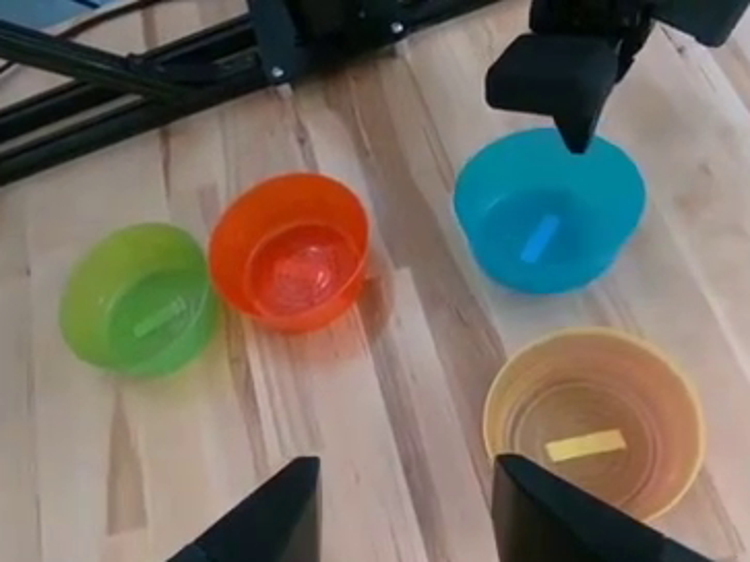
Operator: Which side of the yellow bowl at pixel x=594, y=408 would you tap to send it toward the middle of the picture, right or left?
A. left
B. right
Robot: B
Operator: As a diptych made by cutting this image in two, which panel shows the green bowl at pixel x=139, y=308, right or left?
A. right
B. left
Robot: B
